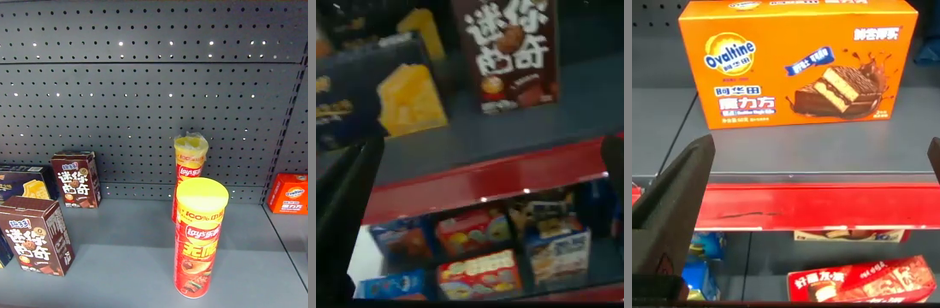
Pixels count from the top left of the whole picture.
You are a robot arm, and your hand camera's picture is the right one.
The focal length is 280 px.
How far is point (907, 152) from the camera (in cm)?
25.4
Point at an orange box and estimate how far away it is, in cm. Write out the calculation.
Location: (797, 59)
Edges: (690, 64), (904, 64)
Apparent span = 904 - 690 = 214 px
Actual span ~ 18.7 cm
Distance = focal length * actual span / apparent span = 280 * 18.7 / 214 = 24.5 cm
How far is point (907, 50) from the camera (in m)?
0.25
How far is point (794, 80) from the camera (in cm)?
24.7
